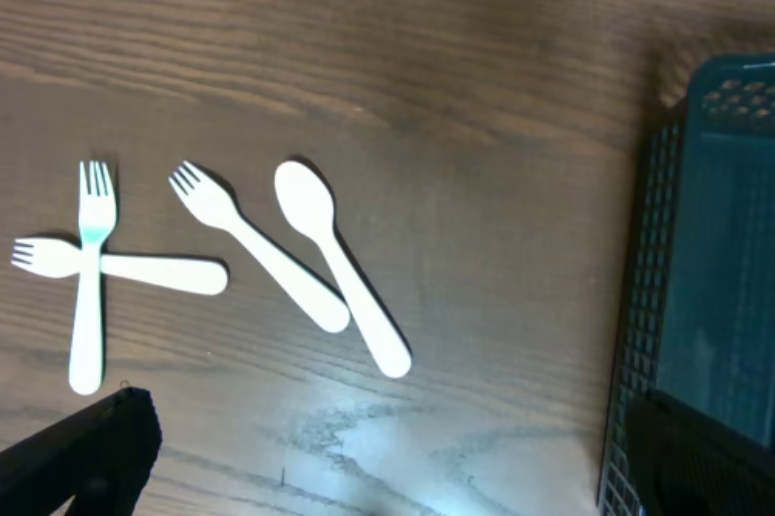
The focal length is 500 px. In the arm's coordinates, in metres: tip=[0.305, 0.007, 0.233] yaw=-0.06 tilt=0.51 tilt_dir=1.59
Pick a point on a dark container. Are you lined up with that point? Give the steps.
Dark container: at (751, 269)
Where the gripper would land: (397, 309)
Gap right in the image ≈ 0.230 m
Gap up in the image ≈ 0.029 m
Image right, in the arm's axes = (cos(yaw), sin(yaw)) = (cos(-0.06), sin(-0.06)) = (0.998, -0.060)
Image up, in the arm's axes = (-sin(yaw), cos(yaw)) = (0.060, 0.998)
Move = gap right · image right + gap up · image up = 0.230 · (0.998, -0.060) + 0.029 · (0.060, 0.998) = (0.231, 0.015) m
Target = tip + move = (0.305, 0.007) + (0.231, 0.015) = (0.536, 0.022) m
Distance to move = √(0.231² + 0.015²) = 0.231 m
Lined up (within 0.02 m)? 0.231 ≥ 0.02, so no
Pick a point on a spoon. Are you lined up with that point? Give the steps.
Spoon: at (365, 308)
Where the gripper would land: (397, 309)
Gap right in the image ≈ -0.022 m
Gap up in the image ≈ 0.001 m
Image right, in the arm's axes = (cos(yaw), sin(yaw)) = (cos(-0.06), sin(-0.06)) = (0.998, -0.060)
Image up, in the arm's axes = (-sin(yaw), cos(yaw)) = (0.060, 0.998)
Move = gap right · image right + gap up · image up = -0.022 · (0.998, -0.060) + 0.001 · (0.060, 0.998) = (-0.022, 0.002) m
Target = tip + move = (0.305, 0.007) + (-0.022, 0.002) = (0.283, 0.009) m
Distance to move = √((-0.022)² + 0.002²) = 0.022 m
Lined up (within 0.02 m)? 0.022 ≥ 0.02, so no
